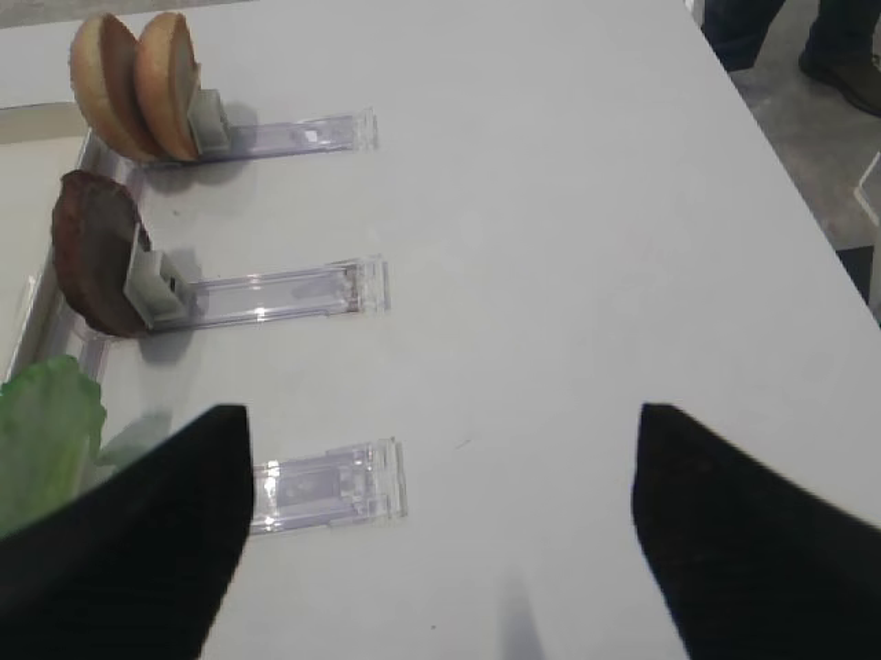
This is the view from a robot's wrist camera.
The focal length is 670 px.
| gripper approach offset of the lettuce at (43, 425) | 12.1 centimetres. |
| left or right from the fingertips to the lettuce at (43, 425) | Left. |
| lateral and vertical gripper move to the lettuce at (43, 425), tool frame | Left by 15.2 centimetres, down by 6.8 centimetres. |
